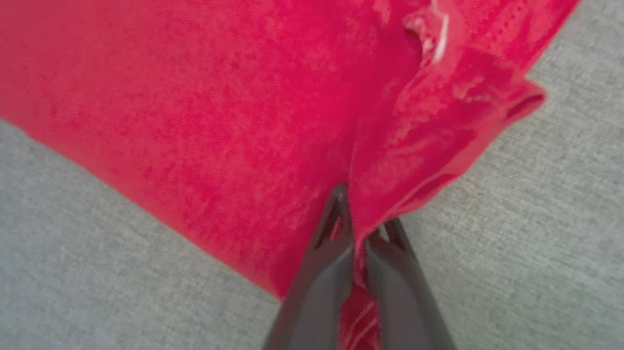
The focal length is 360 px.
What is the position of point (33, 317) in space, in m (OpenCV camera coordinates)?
(-0.103, 0.053, 0.139)

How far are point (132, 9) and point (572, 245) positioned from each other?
14.1 centimetres

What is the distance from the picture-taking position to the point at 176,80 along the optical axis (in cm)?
10.8

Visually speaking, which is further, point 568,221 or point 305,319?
point 568,221

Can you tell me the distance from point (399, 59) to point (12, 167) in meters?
0.134

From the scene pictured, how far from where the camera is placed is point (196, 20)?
0.342 ft

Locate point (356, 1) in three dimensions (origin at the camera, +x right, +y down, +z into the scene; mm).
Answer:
(11, -45, 91)

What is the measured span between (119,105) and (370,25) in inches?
3.11

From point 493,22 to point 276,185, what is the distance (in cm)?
7.3

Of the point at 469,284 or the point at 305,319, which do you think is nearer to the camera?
the point at 305,319

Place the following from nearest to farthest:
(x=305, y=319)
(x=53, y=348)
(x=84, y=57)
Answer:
1. (x=305, y=319)
2. (x=84, y=57)
3. (x=53, y=348)

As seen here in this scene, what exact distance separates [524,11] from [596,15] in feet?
0.065

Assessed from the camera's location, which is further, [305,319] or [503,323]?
[503,323]

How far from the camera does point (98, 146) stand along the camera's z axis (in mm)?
117

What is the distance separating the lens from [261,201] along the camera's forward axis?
106 millimetres

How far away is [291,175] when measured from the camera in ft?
0.339

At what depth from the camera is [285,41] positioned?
0.099 meters

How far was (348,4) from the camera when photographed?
0.092 m

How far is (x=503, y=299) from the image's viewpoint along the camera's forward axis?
95 mm

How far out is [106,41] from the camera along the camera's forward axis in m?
0.111

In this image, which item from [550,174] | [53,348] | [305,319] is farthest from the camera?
[53,348]

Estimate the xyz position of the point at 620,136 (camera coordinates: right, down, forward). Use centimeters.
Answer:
(7.9, -1.0, 8.4)
